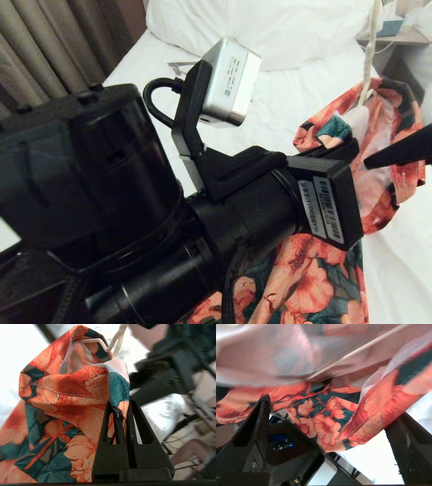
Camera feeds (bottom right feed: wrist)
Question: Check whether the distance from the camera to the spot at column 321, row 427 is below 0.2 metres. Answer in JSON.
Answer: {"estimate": false}

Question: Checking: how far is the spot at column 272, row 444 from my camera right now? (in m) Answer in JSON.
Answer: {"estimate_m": 0.444}

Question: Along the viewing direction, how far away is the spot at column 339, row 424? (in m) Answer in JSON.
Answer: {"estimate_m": 0.430}

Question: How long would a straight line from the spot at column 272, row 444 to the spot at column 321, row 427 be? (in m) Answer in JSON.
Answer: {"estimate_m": 0.156}

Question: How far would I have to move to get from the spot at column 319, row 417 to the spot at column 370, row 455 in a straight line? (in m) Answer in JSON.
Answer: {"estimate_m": 0.174}

